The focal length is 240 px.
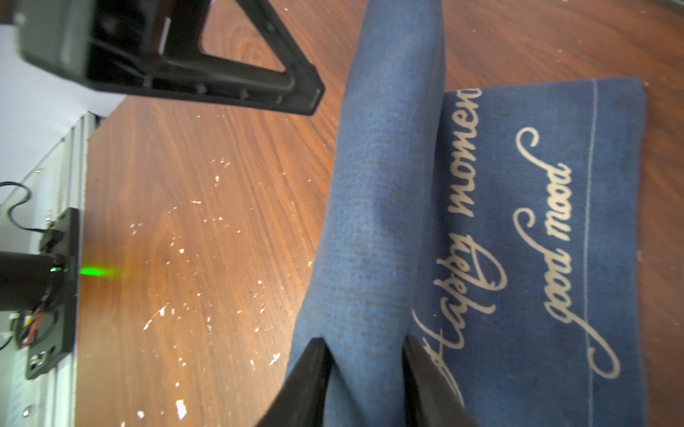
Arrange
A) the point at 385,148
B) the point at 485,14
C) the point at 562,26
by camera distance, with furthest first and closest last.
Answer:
the point at 485,14 → the point at 562,26 → the point at 385,148

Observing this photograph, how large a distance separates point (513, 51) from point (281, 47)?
15.6 centimetres

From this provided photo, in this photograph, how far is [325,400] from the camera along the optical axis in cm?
7.1

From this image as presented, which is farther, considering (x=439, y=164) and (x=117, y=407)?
(x=117, y=407)

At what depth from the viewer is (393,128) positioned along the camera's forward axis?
0.301 ft

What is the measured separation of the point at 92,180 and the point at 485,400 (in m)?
0.530

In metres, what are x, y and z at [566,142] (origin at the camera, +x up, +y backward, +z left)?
(0.034, -0.123, -0.114)

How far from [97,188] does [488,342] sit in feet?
1.638

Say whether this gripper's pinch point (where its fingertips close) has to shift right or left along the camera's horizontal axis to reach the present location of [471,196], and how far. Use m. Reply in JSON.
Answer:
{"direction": "right", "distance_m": 0.069}

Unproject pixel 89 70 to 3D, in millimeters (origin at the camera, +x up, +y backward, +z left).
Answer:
(41, -74, 79)

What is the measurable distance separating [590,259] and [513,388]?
0.063m

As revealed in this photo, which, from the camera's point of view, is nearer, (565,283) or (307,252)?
(565,283)

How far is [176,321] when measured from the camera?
21.9 cm

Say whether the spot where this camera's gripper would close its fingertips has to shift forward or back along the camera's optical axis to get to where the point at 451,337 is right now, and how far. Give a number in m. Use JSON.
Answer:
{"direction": "forward", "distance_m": 0.021}

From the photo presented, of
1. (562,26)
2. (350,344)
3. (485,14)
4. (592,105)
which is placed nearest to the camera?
(350,344)

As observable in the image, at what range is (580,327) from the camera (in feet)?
0.336

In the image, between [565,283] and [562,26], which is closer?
[565,283]

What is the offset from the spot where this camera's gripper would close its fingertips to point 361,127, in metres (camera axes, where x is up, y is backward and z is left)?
(0.083, -0.002, -0.006)

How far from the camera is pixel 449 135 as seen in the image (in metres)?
0.144

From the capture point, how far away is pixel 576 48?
0.478 feet

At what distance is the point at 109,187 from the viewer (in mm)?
336

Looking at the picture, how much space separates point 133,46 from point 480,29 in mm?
207

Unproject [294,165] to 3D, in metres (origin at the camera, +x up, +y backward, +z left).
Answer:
(0.039, -0.211, 0.044)

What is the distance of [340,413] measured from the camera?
0.216 feet

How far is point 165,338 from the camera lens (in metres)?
0.218

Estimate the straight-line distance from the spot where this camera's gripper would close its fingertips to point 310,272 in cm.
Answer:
8.7

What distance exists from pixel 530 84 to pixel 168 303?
326 millimetres
